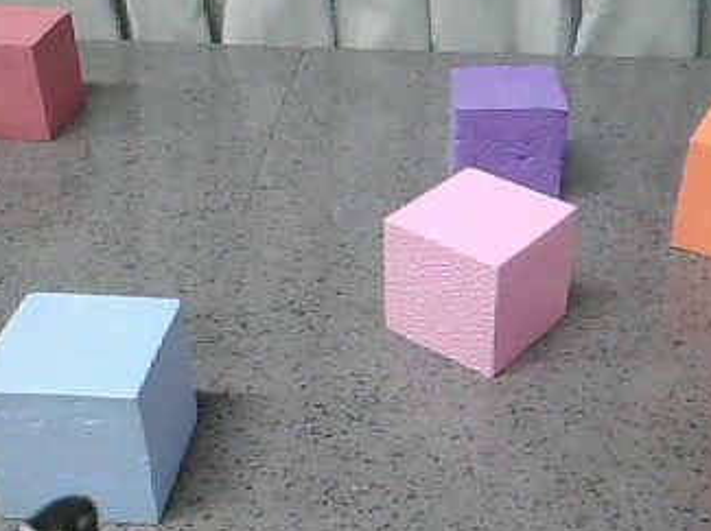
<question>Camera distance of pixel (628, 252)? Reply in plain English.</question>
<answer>Depth: 54.5 cm.</answer>
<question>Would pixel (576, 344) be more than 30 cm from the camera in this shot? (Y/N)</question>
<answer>Y</answer>
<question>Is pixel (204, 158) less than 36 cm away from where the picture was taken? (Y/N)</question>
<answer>N</answer>
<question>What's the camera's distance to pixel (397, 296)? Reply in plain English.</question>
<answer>It's about 48.1 cm away.</answer>
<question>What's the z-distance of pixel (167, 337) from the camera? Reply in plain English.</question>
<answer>I'd say 40.0 cm.</answer>
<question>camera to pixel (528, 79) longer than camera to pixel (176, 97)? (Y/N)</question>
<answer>N</answer>
